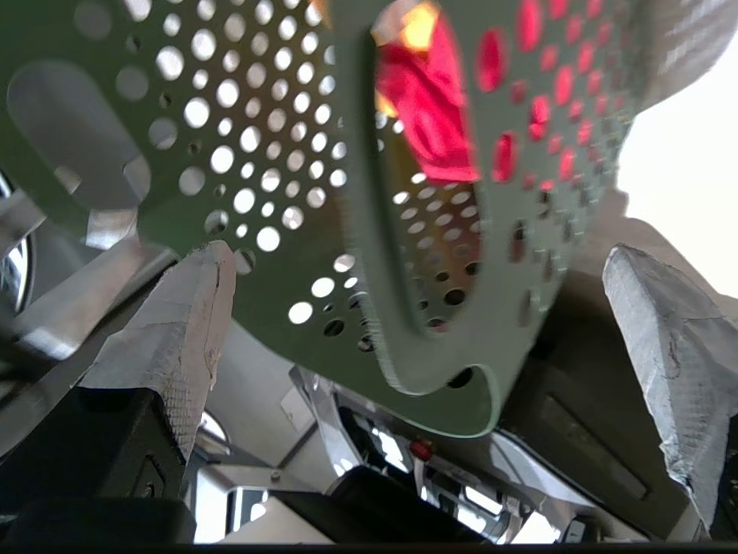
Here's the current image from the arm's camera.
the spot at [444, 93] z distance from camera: 37.0 cm
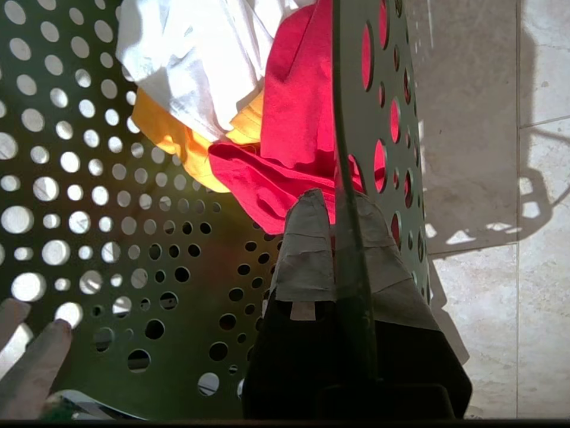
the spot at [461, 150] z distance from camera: 44.2 cm
